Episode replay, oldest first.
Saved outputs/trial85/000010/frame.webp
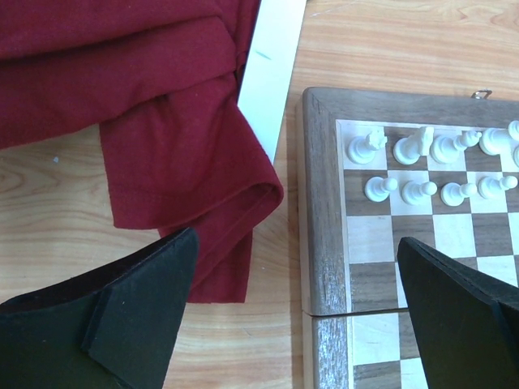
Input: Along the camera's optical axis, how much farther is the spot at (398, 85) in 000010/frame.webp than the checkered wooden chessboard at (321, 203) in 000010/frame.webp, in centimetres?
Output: 4.8 cm
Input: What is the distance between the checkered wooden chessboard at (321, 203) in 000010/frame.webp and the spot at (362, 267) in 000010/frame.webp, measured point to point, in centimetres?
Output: 4.7 cm
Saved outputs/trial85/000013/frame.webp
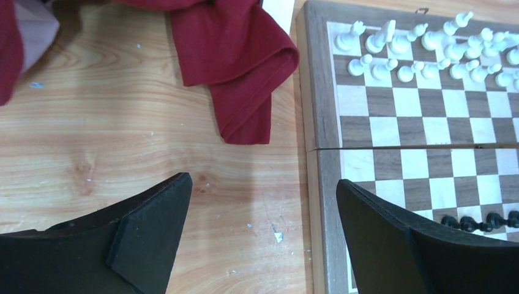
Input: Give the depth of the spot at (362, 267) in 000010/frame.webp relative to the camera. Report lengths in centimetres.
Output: 20.9 cm
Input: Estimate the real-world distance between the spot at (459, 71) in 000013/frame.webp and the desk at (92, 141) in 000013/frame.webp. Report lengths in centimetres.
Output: 35.9 cm
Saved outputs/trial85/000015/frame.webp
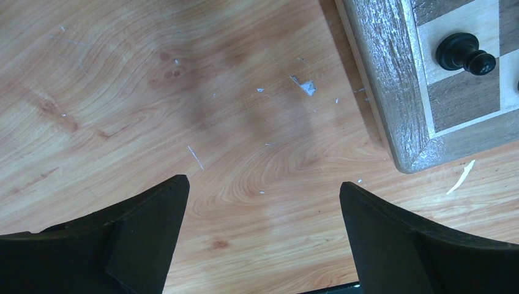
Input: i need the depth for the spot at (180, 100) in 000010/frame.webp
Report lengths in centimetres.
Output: 20.9 cm
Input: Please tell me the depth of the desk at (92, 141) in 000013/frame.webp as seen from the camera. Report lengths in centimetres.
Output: 21.1 cm
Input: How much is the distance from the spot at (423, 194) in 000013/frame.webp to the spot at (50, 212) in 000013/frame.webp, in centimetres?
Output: 31.8 cm
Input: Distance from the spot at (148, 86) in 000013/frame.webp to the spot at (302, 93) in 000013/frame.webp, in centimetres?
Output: 14.0 cm
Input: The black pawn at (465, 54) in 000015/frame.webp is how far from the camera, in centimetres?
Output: 10.6 cm
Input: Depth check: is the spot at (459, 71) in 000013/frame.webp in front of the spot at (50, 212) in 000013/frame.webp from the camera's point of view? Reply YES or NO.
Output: NO
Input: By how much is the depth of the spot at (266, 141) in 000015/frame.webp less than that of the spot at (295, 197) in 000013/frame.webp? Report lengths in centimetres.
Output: 6.5 cm
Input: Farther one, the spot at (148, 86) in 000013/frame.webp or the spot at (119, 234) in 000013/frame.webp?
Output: the spot at (148, 86) in 000013/frame.webp
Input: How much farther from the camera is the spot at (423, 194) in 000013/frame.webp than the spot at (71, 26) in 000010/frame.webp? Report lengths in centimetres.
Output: 9.0 cm
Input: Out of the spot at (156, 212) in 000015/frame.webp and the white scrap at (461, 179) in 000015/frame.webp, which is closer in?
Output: the spot at (156, 212) in 000015/frame.webp
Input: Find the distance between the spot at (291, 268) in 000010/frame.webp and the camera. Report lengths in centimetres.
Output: 23.1 cm
